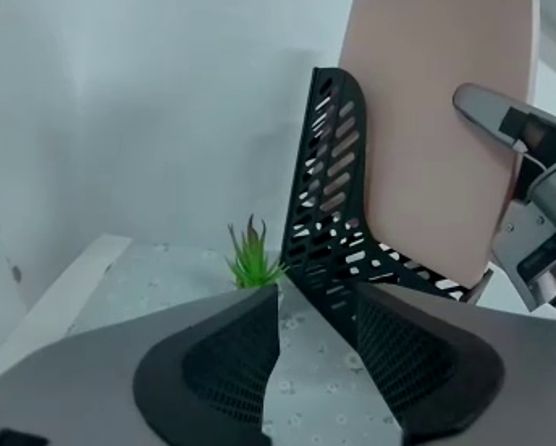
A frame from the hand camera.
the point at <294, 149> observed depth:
42 centimetres.
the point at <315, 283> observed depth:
32 centimetres.
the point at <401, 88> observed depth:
20 centimetres.
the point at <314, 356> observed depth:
26 centimetres.
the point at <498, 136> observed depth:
12 centimetres.
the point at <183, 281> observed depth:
34 centimetres.
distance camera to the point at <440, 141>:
17 centimetres.
